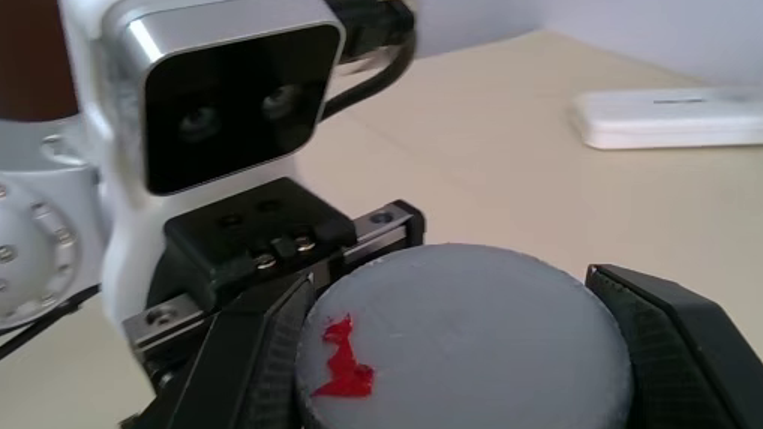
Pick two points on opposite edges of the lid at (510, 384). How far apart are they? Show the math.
Physical span ≈ 4.4 cm
Opposite edges: (299, 384), (631, 384)
Span in the image = 631 - 299 = 332 px
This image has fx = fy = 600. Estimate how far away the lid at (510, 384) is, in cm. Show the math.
Distance from the camera = focal length × physical span / span in the image = 600 × 4.4 / 332 = 8.0 cm
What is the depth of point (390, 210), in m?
0.15
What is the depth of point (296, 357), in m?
0.09
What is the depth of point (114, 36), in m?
0.10
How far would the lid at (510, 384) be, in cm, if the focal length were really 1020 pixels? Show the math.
Distance from the camera = focal length × physical span / span in the image = 1020 × 4.4 / 332 = 13.5 cm
